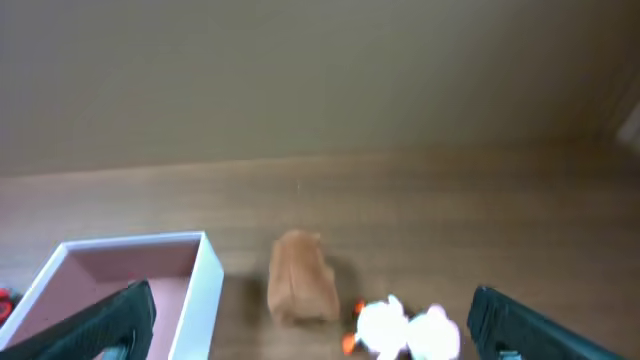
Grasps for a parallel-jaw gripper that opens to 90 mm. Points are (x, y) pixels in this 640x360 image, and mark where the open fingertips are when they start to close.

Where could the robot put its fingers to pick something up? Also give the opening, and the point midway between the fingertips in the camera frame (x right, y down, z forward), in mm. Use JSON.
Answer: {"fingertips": [[261, 276], [334, 266]], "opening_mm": 89, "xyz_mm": [-22, 112, 392]}

